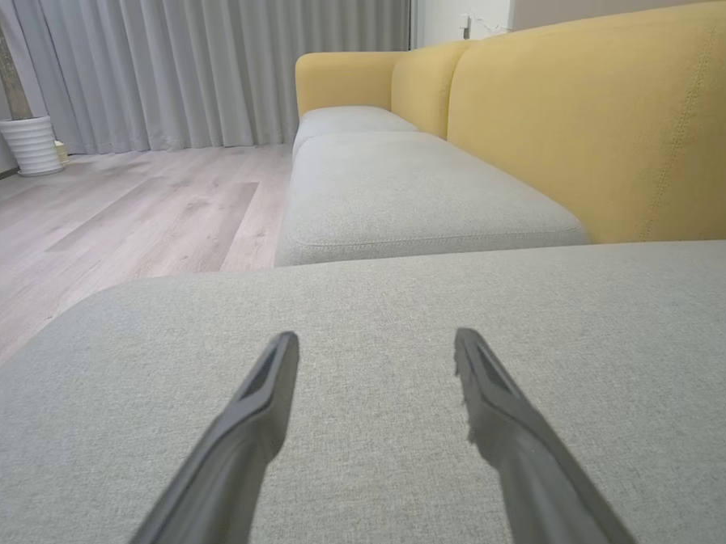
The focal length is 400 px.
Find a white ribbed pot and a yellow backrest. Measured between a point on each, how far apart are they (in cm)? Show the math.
White ribbed pot: pixel (27, 132), depth ≈ 255.6 cm
Yellow backrest: pixel (649, 111), depth ≈ 60.9 cm
Offset in the image plane ≈ 290.0 cm
Depth offset = 255.6 - 60.9 = 194.7 cm
Total distance = √(offset in the image plane² + depth offset²) = √(290.0² + 194.7²) = 349.3 cm
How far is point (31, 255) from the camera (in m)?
1.475
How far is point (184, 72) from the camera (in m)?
3.176
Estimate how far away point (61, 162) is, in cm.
284.7
